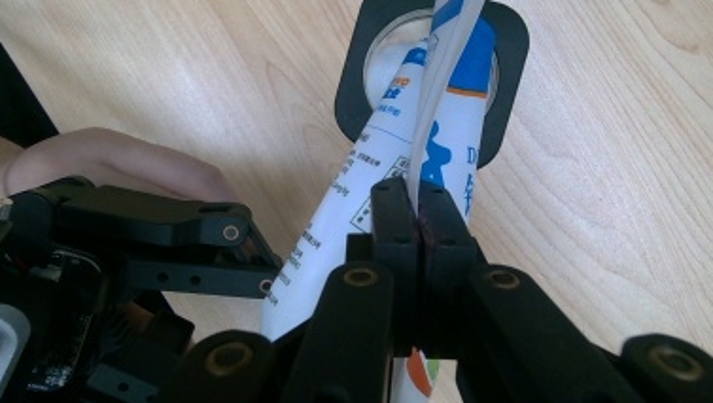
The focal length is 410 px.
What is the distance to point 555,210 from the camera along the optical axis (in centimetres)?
24.9

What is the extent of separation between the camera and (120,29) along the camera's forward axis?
26.7 cm

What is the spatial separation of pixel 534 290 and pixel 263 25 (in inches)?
9.62

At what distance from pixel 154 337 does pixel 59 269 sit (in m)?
0.054

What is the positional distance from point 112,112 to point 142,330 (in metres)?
0.166

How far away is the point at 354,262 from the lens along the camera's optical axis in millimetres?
77

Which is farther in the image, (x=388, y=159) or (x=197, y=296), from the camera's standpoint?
(x=197, y=296)

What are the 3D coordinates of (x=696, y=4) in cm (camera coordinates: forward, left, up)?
(23.6, -20.4, 11.8)

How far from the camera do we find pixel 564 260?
249 mm

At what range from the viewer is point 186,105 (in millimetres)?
265

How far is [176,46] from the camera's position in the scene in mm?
264

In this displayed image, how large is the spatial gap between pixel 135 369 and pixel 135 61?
7.95 inches

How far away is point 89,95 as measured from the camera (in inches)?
10.63

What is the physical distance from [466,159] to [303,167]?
147 millimetres

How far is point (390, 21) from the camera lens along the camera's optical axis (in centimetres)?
17.1

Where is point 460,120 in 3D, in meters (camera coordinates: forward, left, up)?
(0.133, -0.034, 0.027)

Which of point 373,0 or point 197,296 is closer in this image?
point 373,0

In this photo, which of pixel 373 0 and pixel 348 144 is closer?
pixel 373 0

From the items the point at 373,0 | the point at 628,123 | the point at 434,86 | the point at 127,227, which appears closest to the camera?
the point at 434,86

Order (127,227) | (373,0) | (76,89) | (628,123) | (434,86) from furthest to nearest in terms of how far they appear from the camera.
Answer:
(76,89) → (628,123) → (373,0) → (127,227) → (434,86)

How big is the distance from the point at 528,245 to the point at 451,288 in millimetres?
193

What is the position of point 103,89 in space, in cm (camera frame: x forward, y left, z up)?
(26.9, 16.3, 7.2)

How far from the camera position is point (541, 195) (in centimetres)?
24.9
